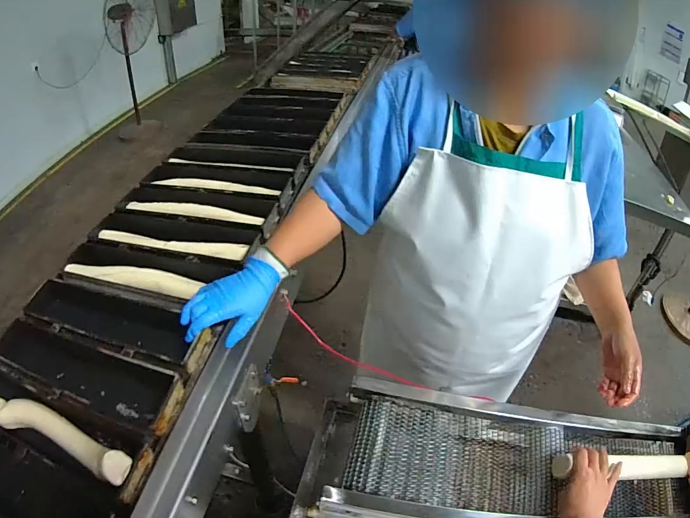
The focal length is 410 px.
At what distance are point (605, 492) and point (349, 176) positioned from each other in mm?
645

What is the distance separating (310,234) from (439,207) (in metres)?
0.205

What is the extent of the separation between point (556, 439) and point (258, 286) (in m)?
0.569

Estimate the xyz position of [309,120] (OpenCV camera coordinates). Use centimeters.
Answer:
(-11.0, -46.6, 131.3)

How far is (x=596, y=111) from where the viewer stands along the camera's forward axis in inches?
20.01

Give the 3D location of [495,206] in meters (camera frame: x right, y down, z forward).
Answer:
(0.212, -0.076, 0.542)

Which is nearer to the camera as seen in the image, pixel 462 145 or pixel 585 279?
pixel 462 145

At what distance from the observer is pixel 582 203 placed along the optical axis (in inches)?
21.03

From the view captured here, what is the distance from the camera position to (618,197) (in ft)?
1.836

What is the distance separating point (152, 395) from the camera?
0.559m

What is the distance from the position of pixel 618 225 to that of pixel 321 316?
1275mm

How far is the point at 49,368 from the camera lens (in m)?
0.544

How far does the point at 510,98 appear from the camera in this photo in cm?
55.8

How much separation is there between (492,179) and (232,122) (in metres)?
0.919

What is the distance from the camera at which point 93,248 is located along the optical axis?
719 mm

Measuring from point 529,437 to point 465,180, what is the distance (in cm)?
43.3

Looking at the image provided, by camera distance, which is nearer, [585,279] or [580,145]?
[580,145]

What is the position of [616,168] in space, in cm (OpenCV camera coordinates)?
(42.9, -14.9, 52.8)

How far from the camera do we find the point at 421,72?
0.537 meters

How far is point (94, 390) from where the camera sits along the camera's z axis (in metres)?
0.539
